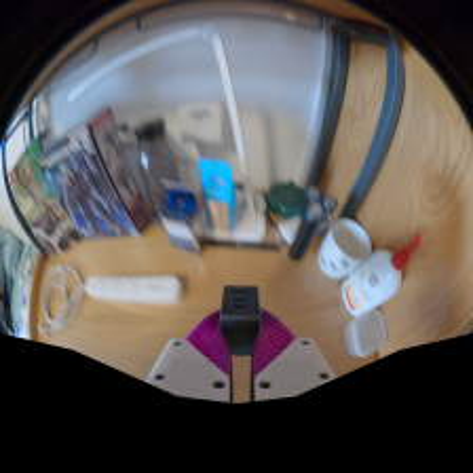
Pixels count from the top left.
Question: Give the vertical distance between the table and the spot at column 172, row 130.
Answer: 0.183 meters.

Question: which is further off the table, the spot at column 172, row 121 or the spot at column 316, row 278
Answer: The spot at column 172, row 121.

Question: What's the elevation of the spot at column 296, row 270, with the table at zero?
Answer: 0.000 meters.

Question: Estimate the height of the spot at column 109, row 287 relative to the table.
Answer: 0.027 meters.

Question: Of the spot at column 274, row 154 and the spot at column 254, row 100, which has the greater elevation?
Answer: The spot at column 254, row 100.

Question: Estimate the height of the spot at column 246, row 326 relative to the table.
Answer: 0.202 meters.

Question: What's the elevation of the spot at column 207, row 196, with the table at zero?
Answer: 0.112 meters.

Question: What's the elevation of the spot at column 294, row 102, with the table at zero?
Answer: 0.251 meters.

